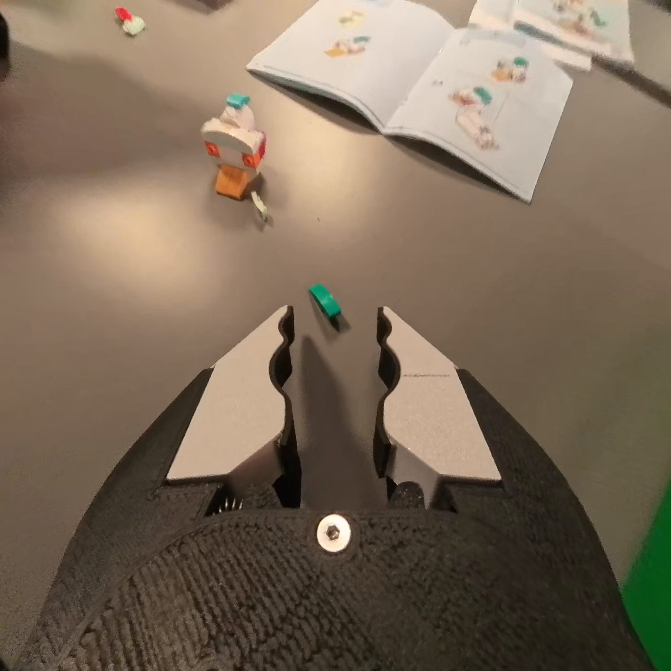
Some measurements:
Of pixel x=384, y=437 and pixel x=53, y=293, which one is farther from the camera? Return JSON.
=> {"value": "pixel x=53, y=293"}
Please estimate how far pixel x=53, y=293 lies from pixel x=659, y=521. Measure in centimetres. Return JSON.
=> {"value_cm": 33.9}
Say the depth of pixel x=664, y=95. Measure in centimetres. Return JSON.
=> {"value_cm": 27.9}
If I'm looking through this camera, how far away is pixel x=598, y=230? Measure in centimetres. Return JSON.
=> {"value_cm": 21.3}
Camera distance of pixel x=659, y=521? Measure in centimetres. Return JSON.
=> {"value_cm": 14.3}
